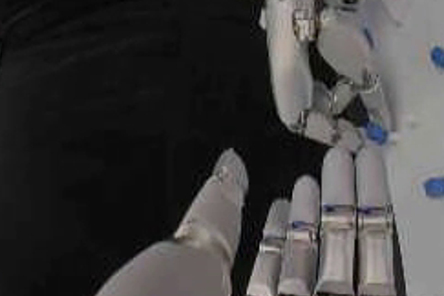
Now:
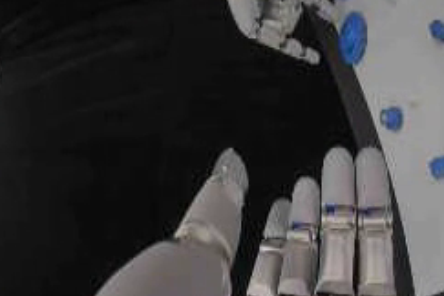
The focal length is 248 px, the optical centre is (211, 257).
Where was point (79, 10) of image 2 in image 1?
[87, 2]
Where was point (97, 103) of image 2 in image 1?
[104, 97]
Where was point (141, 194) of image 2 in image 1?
[146, 191]
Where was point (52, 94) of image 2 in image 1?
[58, 86]
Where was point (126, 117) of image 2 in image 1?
[133, 114]
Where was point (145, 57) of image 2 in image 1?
[152, 54]
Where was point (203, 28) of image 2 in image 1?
[211, 27]
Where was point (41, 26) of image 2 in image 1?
[48, 17]
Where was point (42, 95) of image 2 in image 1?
[49, 87]
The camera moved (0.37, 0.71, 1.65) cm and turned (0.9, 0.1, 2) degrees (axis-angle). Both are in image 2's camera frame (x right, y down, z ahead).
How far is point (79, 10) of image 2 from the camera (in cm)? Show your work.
In image 1: (87, 2)
Lens distortion: too large to triangulate
Depth ≈ 114.1 cm
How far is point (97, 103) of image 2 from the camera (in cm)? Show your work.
In image 1: (104, 97)
Lens distortion: too large to triangulate
Depth ≈ 85.7 cm
